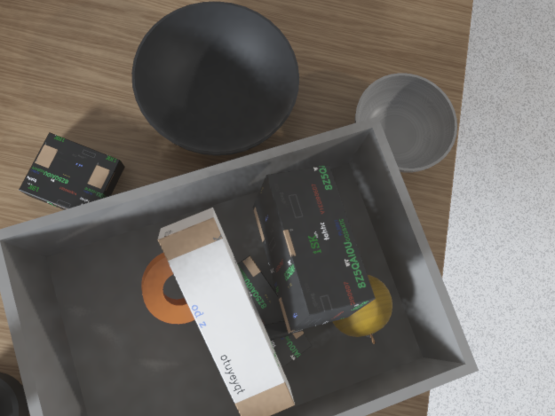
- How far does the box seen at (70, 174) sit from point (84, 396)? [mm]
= 237
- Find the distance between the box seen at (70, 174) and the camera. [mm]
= 590
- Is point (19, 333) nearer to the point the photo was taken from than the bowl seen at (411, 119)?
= Yes
